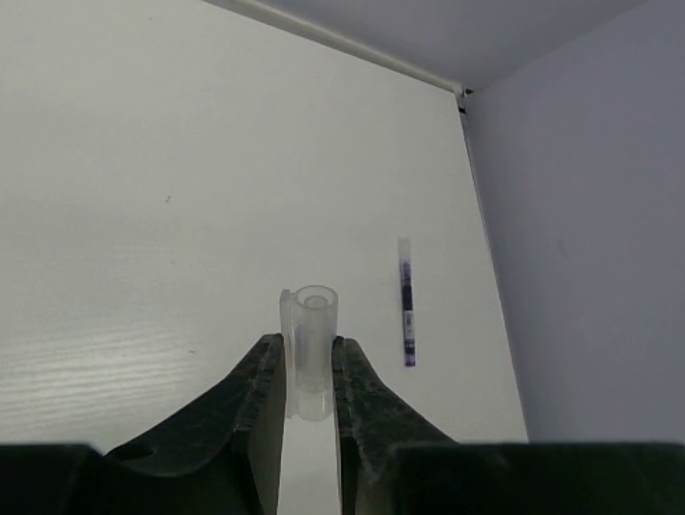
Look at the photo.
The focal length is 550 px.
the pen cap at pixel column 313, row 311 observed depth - 144 mm
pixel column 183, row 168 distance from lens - 439 mm
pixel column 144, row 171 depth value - 413 mm
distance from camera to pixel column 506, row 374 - 690 mm
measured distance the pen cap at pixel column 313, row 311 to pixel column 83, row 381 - 262 mm
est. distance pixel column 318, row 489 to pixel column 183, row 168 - 285 mm
